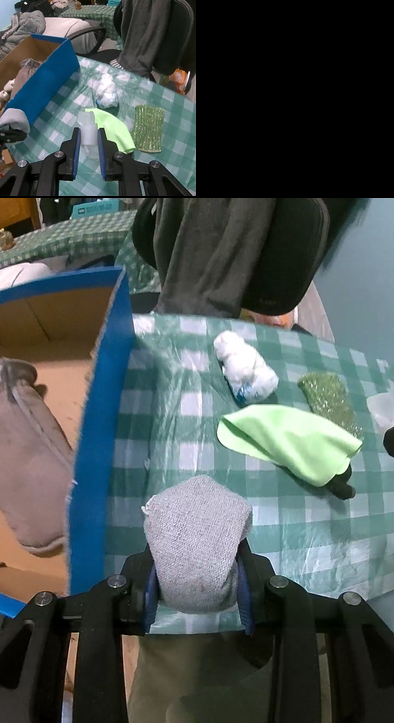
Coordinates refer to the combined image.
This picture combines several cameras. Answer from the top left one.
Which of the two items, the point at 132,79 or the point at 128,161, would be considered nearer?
the point at 128,161

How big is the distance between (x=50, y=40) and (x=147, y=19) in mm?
426

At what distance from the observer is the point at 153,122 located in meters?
0.250

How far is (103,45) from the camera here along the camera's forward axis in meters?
1.522

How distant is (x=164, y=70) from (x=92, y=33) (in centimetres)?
105.9

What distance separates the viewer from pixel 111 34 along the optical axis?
1492 millimetres

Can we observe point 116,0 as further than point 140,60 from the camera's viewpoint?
Yes

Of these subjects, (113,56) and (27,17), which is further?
(27,17)

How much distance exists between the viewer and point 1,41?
80.8 centimetres

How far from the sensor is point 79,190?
204mm

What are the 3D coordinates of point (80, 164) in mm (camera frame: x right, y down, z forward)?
(-37, 148, 237)

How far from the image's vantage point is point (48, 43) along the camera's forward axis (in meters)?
0.357

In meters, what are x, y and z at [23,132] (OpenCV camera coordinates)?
(-0.116, 0.054, 0.157)

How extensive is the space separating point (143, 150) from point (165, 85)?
266 mm

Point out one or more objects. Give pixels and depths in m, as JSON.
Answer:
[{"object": "sock", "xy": [14, 121], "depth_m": 0.141}]

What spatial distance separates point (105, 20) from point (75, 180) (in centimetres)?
163.6

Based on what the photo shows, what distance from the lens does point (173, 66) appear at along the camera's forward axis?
1.312 feet

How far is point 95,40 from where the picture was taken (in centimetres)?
135.9
